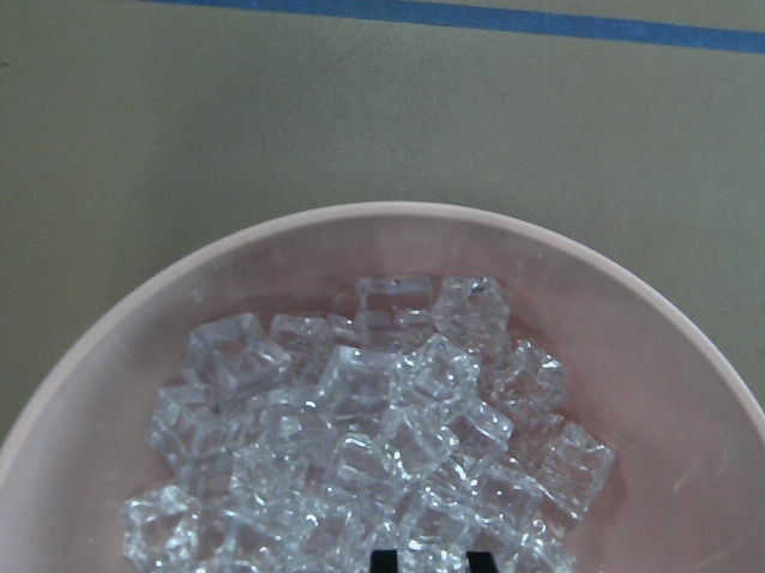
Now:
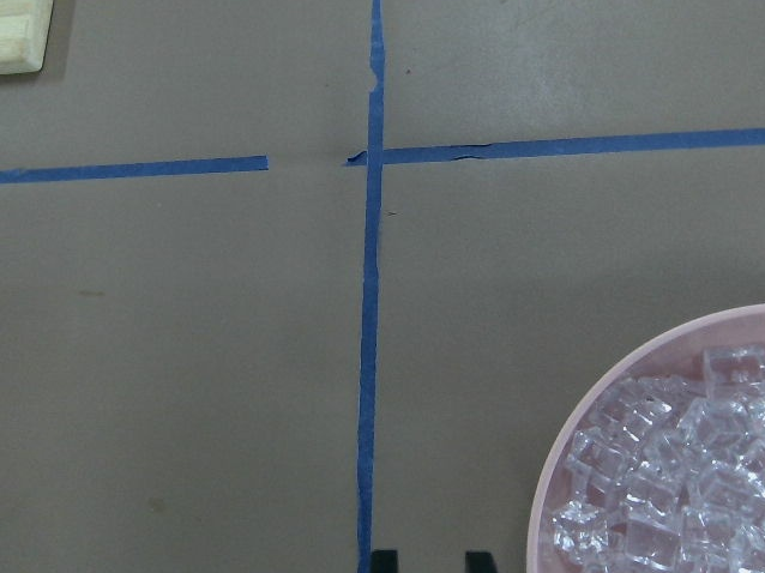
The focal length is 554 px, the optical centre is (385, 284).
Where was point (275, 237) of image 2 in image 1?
out of view
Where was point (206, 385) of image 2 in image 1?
out of view
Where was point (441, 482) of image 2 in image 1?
hidden
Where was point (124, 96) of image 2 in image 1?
out of view
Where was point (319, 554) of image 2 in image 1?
out of view
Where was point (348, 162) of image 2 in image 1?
out of view
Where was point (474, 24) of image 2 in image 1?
out of view
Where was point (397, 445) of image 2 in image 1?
out of view
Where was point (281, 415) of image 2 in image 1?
out of view
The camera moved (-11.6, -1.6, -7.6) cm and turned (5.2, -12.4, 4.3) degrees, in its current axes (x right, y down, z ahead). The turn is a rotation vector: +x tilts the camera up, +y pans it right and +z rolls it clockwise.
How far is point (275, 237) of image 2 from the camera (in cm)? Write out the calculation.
Match in image 1: out of view, so can't triangulate
Depth ≈ 35.8 cm
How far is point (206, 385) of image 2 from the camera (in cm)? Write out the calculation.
Match in image 1: out of view, so can't triangulate
Depth ≈ 34.9 cm
